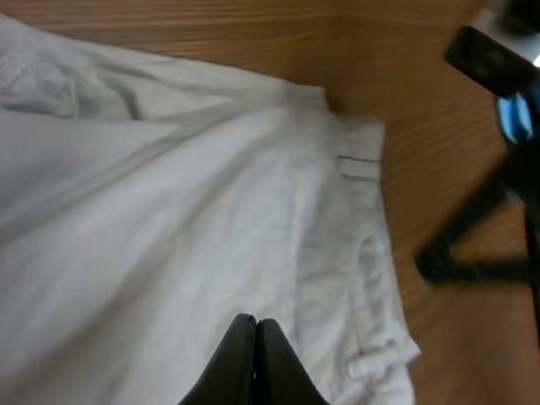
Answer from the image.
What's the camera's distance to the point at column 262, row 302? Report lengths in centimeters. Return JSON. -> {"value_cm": 23.6}
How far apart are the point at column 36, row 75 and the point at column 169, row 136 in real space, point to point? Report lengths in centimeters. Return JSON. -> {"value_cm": 7.8}
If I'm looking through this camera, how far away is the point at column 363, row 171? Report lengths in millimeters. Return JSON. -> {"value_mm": 310}
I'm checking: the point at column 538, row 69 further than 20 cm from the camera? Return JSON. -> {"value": false}
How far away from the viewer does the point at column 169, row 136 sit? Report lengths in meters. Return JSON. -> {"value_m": 0.225}
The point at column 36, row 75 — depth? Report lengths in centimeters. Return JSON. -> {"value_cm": 19.5}
